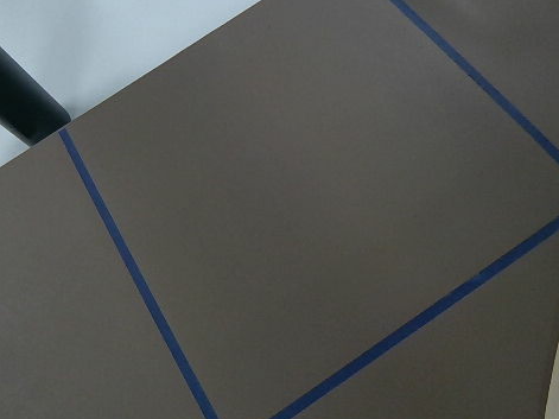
Question: Depth ordering question: the spot at pixel (374, 368) in front of the spot at pixel (87, 141) relative to the camera?
Answer: Yes

Question: How much distance lies between the spot at pixel (226, 94) and the spot at pixel (374, 368), point to point? Use a full sentence.
Answer: A string stretched from the spot at pixel (226, 94) to the spot at pixel (374, 368) would measure 32.6 centimetres.

Question: So how far is the spot at pixel (27, 346) from the spot at pixel (83, 389)? Use a full sentence.
Answer: The spot at pixel (27, 346) and the spot at pixel (83, 389) sit about 7.7 centimetres from each other.

Question: I'd like the distance from the camera to the spot at pixel (27, 346). Use a full sentence.
Answer: As far as I can tell, the spot at pixel (27, 346) is 54.7 centimetres from the camera.

Question: between the spot at pixel (83, 389) and the spot at pixel (226, 94) which is further from camera
Use a full sentence.
Answer: Of the spot at pixel (83, 389) and the spot at pixel (226, 94), the one with the larger depth is the spot at pixel (226, 94).

Question: How far does the camera sit from the spot at pixel (551, 20)? Use a full sentence.
Answer: The spot at pixel (551, 20) sits 57.7 centimetres from the camera.

Question: Say whether the spot at pixel (102, 194) is located less than 30 centimetres from the camera that shot this.
Answer: No

